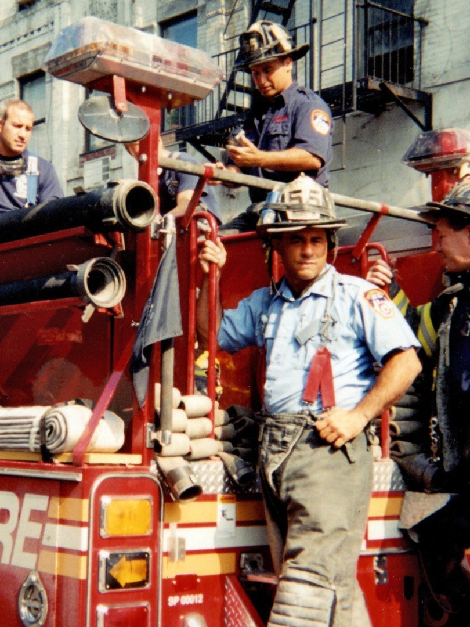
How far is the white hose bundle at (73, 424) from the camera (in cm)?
325.0
